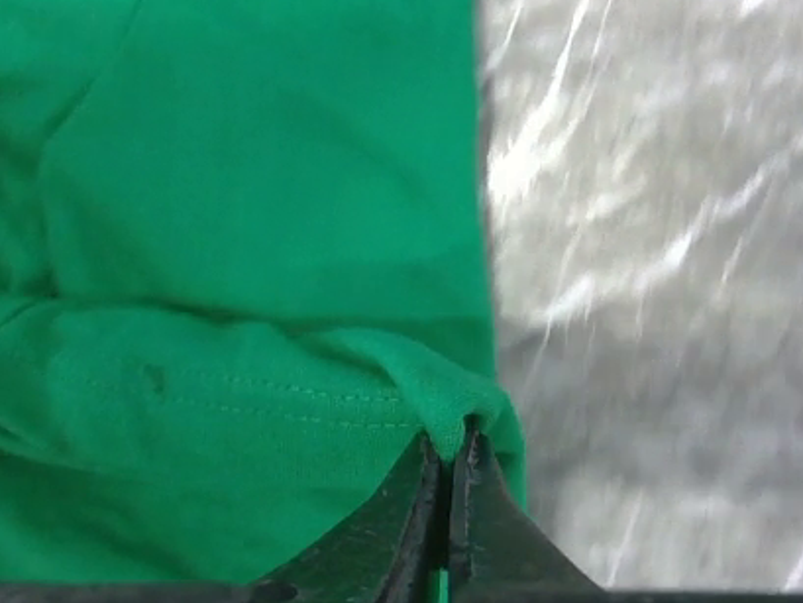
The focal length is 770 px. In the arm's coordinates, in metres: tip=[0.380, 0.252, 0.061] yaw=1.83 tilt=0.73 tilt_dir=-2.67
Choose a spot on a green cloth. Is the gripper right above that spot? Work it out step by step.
Green cloth: pixel (163, 289)
Spot straight below the gripper: (494, 398)
Gap right in the image ≈ -0.080 m
Gap up in the image ≈ 0.027 m
Image right, in the arm's axes = (cos(yaw), sin(yaw)) = (cos(1.83), sin(1.83)) = (-0.256, 0.967)
Image up, in the arm's axes = (-sin(yaw), cos(yaw)) = (-0.967, -0.256)
Move = gap right * image right + gap up * image up = -0.080 * (-0.256, 0.967) + 0.027 * (-0.967, -0.256) = (-0.006, -0.084) m
Target = tip + move = (0.380, 0.252) + (-0.006, -0.084) = (0.374, 0.168) m
Distance to move = sqrt((-0.006)^2 + (-0.084)^2) = 0.084 m
Lined up (within 0.02 m)? 0.084 >= 0.02, so no
